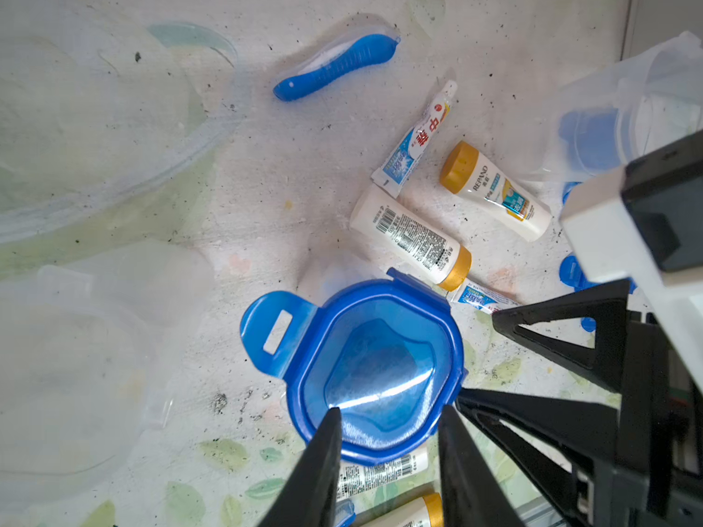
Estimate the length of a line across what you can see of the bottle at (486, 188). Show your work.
Actual size ≈ 12.1 cm
Endpoints: (447, 157), (543, 233)
Size in the image = √((543 − 447)² + (233 − 157)²) = 122 px
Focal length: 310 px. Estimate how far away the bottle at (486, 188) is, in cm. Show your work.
Depth = focal length × actual size ÷ size in the image = 310 × 12.1 ÷ 122 = 30.7 cm
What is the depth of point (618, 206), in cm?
9.7
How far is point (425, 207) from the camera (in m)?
0.30
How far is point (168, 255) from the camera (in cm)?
24.1
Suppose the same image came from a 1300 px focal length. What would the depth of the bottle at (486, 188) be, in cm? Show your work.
Depth = focal length × actual size ÷ size in the image = 1300 × 12.1 ÷ 122 = 128.9 cm
